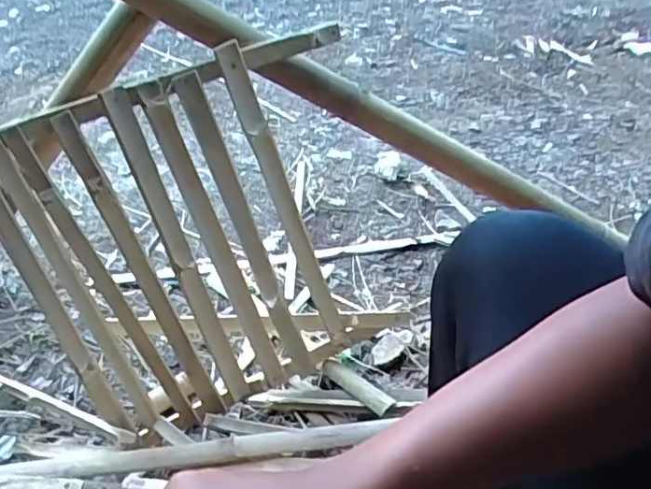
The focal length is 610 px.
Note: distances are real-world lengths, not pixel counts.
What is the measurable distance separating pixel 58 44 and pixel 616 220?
2.013 metres

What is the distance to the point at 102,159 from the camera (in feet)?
2.405

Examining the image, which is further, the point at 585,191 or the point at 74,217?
the point at 585,191

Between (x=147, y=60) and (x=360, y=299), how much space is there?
135.2cm

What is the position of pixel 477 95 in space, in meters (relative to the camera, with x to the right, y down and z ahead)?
(0.424, -0.414, 1.757)

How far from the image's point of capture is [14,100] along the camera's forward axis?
186.5cm

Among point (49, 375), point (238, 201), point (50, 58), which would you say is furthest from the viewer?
point (50, 58)

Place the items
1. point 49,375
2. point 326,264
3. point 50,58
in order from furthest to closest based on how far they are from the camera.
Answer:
point 50,58
point 326,264
point 49,375

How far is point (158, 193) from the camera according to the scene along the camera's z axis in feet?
2.532

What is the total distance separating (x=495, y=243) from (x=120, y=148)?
462mm

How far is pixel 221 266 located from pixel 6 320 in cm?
54.9

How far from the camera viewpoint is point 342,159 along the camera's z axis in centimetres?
153.4

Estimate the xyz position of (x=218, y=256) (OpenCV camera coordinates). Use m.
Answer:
(-0.147, 0.017, 0.832)

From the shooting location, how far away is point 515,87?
1776 mm

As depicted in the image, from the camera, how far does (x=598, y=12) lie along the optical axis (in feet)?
6.841

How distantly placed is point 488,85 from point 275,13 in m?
1.014

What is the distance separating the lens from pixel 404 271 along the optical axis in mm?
1218

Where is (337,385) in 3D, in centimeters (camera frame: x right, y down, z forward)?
(1.9, 22.7, 97.8)

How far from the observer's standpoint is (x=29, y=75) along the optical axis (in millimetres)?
2047

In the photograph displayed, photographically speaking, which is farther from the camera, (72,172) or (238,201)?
(238,201)

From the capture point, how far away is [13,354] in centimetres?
106.0

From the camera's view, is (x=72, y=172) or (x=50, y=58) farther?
(x=50, y=58)

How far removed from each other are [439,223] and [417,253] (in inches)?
3.90
